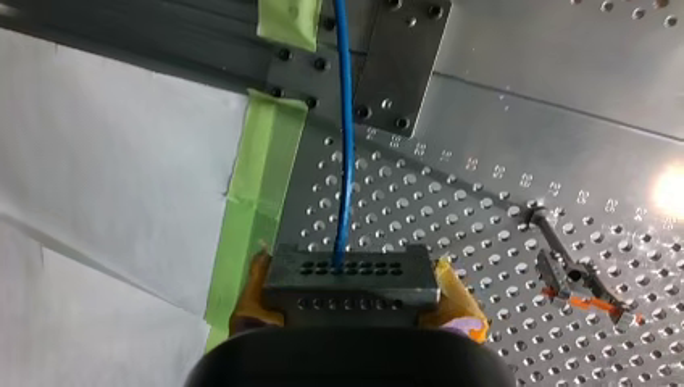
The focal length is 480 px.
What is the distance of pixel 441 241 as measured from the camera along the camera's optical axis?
382 millimetres

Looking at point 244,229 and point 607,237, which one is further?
point 244,229

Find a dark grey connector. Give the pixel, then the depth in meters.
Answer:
[350,274], 0.121 meters

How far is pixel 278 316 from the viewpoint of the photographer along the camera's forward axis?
11.8 centimetres

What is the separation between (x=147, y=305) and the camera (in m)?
0.465

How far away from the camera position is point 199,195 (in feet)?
1.395

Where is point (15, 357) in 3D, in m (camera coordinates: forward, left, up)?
(0.545, 0.369, -0.168)

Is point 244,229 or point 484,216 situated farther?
point 244,229

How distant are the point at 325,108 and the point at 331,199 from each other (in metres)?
0.072

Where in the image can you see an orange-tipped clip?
[589, 291]

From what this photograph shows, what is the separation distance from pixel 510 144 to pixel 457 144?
3.7 cm

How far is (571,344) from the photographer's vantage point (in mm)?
372

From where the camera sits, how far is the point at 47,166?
46.8 centimetres

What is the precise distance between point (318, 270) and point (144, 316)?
1.327 feet

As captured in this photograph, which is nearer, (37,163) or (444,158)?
(444,158)

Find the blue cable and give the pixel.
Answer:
(347, 136)

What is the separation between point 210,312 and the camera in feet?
1.464

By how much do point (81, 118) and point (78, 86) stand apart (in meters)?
0.028

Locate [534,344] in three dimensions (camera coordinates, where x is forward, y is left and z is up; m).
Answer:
(0.379, -0.148, -0.107)

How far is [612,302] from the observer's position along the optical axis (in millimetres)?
208
